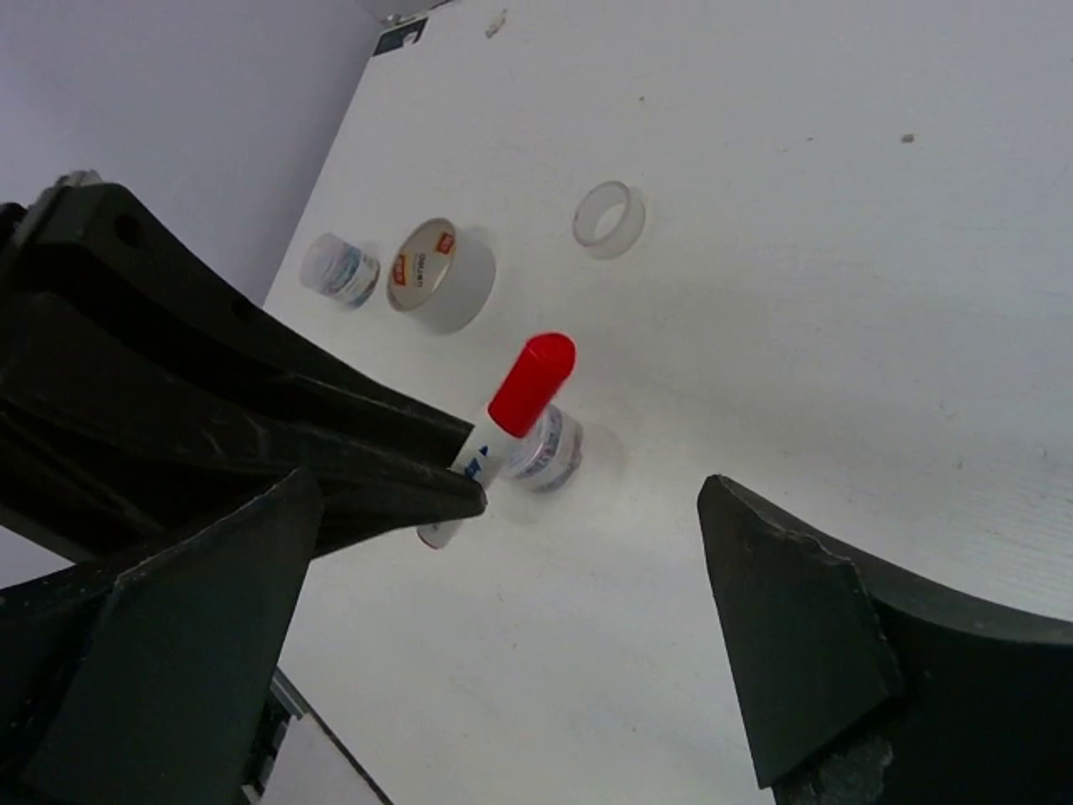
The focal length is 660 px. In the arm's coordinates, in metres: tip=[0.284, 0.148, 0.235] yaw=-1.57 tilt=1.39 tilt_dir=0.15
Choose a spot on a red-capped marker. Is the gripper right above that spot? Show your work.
Red-capped marker: at (542, 369)
Spot straight below the gripper: (823, 610)
Gap right in the image ≈ 0.010 m, after correcting for the viewing angle (in raw pixels, the point is left of the landing spot)
Gap up in the image ≈ 0.027 m
Image right, in the arm's axes = (cos(yaw), sin(yaw)) = (cos(-1.57), sin(-1.57)) = (0.001, -1.000)
Image up, in the arm's axes = (-sin(yaw), cos(yaw)) = (1.000, 0.001)
Move = gap right * image right + gap up * image up = 0.010 * (0.001, -1.000) + 0.027 * (1.000, 0.001) = (0.027, -0.010) m
New position = tip + move = (0.284, 0.148) + (0.027, -0.010) = (0.311, 0.138) m
Length of the move = sqrt(0.027^2 + (-0.010)^2) = 0.029 m
Lined up (within 0.02 m)? 0.029 >= 0.02, so no
